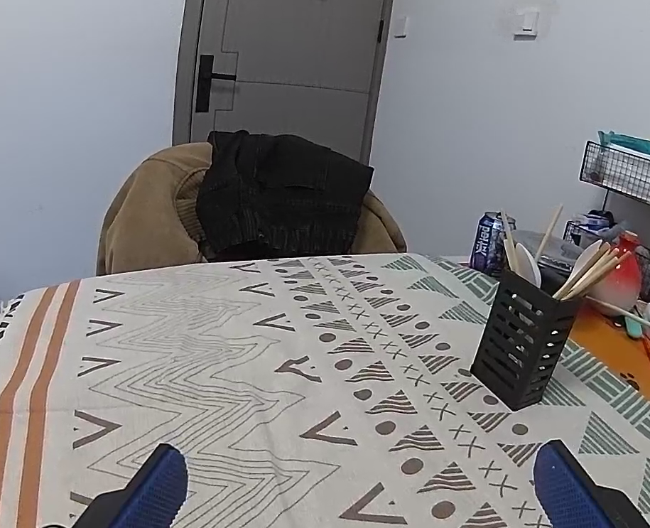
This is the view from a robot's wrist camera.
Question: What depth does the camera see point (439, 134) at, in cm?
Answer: 154.1

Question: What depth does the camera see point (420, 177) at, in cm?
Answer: 167.5

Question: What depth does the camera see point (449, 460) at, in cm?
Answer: 32.0

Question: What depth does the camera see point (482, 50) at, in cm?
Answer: 128.8

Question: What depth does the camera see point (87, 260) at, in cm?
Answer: 167.1

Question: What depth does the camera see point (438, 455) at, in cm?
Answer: 32.5

